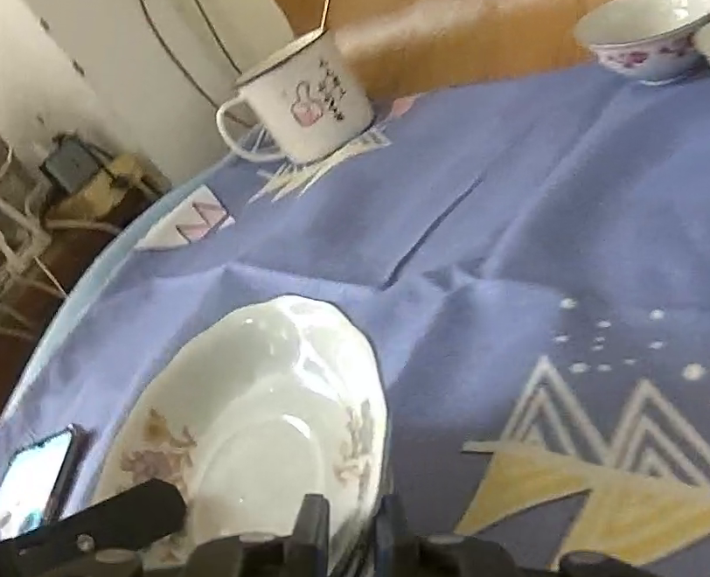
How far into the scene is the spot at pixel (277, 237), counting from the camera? roughly 0.39 meters
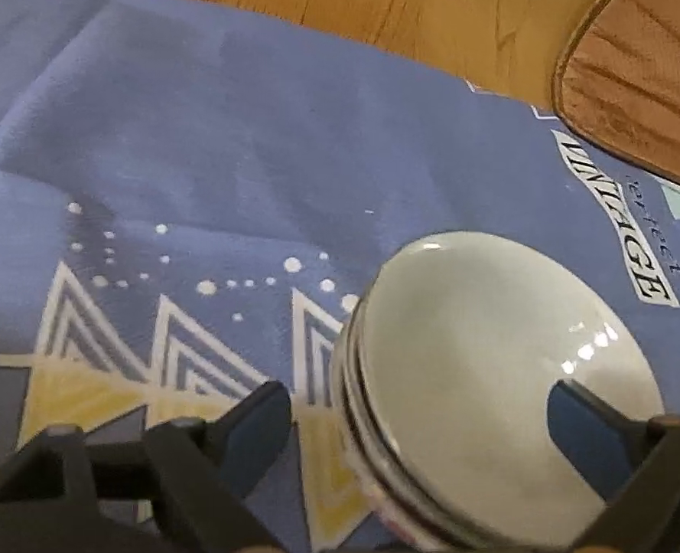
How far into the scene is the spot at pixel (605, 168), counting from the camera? roughly 0.38 meters
